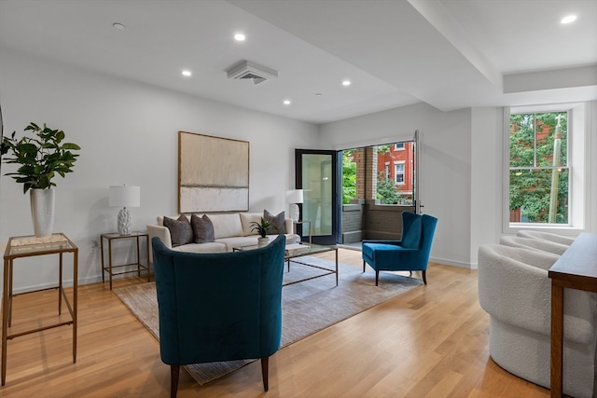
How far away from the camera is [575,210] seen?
4371 mm

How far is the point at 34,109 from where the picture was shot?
347 cm

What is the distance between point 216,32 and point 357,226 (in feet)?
18.8

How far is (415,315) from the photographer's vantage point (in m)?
2.82

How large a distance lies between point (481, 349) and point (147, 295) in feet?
10.7

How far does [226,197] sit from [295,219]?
1.52 m

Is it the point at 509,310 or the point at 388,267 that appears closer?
the point at 509,310

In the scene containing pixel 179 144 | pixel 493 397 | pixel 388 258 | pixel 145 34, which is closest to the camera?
pixel 493 397

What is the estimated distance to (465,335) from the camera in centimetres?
244

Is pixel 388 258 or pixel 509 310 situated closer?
pixel 509 310

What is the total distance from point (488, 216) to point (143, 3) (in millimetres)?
5139

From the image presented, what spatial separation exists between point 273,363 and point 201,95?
417 cm

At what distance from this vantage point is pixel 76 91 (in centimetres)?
374

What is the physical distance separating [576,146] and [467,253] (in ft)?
7.10

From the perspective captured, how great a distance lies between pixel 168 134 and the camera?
453 centimetres

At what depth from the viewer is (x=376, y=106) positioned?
5449 mm

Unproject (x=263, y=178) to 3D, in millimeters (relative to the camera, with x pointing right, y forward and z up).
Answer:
(-680, 5801, 399)

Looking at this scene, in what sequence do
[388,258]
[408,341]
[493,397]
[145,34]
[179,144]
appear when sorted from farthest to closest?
[179,144], [388,258], [145,34], [408,341], [493,397]

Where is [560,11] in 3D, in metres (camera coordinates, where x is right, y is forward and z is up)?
(2.28, 2.60, 1.63)

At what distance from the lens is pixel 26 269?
11.3 feet

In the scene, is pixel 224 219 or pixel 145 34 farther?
pixel 224 219

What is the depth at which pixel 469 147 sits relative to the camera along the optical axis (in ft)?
15.2

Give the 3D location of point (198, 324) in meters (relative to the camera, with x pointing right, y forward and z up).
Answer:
(-0.54, 1.59, -0.67)
